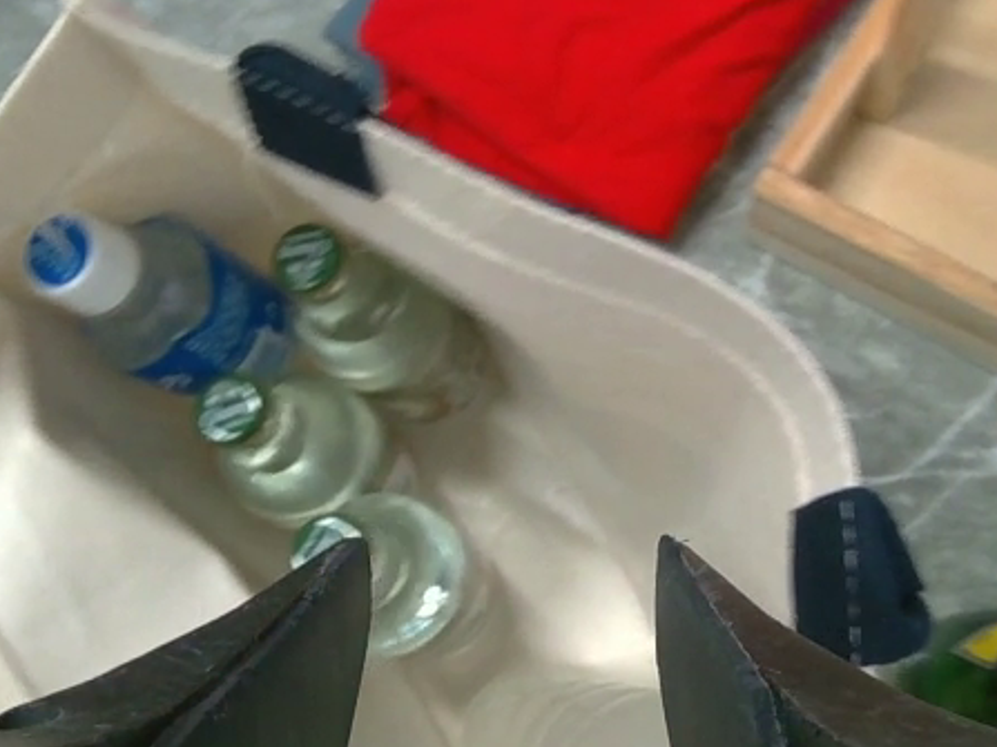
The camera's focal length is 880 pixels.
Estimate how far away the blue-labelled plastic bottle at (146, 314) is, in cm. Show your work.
True size ≈ 6.1 cm
Edge pixels: (111, 363), (204, 235)
Size in the image = √((204 − 111)² + (363 − 235)²) = 158 px
Depth = focal length × true size ÷ size in the image = 880 × 6.1 ÷ 158 = 34.0 cm
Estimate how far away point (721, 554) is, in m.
0.298
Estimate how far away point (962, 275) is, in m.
0.411
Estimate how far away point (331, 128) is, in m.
0.229
